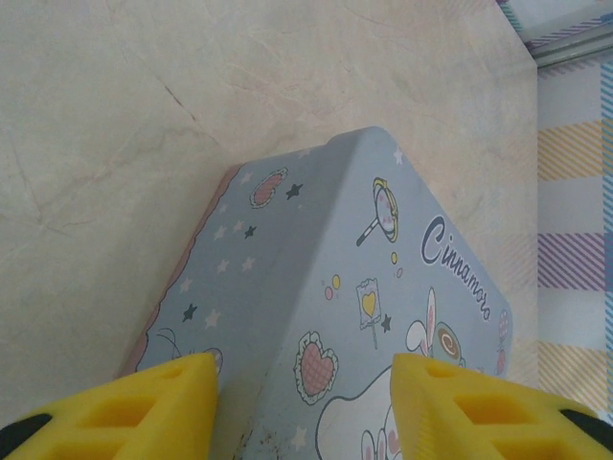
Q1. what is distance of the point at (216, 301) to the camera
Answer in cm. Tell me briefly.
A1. It's 12.2 cm away.

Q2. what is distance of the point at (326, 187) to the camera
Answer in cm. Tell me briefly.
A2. It's 11.6 cm away.

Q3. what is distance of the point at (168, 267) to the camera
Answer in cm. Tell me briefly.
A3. It's 14.8 cm away.

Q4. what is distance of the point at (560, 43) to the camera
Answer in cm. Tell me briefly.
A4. It's 59.3 cm away.

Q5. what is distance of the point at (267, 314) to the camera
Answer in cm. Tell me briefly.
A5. It's 10.3 cm away.

